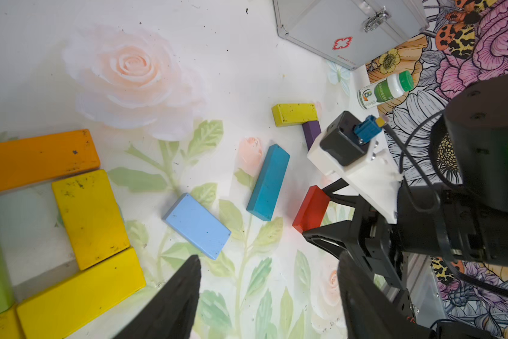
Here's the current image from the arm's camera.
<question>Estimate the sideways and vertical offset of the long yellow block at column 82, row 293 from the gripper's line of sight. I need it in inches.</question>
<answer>left 5 inches and down 2 inches</answer>
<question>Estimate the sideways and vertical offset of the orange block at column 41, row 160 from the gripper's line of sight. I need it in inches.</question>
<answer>left 6 inches and up 1 inch</answer>
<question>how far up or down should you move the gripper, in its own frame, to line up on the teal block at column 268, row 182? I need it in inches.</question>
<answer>down 2 inches</answer>
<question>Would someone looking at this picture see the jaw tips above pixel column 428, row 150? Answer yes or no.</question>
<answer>no</answer>
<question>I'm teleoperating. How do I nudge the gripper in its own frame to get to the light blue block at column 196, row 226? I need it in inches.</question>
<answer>left 3 inches, down 2 inches and forward 3 inches</answer>
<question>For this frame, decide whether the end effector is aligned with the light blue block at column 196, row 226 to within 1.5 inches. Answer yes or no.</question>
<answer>no</answer>
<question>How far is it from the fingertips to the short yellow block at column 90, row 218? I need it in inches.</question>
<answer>5 inches</answer>
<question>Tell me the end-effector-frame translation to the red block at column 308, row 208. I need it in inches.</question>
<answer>right 2 inches, down 4 inches and forward 6 inches</answer>
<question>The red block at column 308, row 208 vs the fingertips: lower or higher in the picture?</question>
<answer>higher</answer>
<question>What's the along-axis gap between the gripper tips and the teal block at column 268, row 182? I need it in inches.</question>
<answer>6 inches</answer>
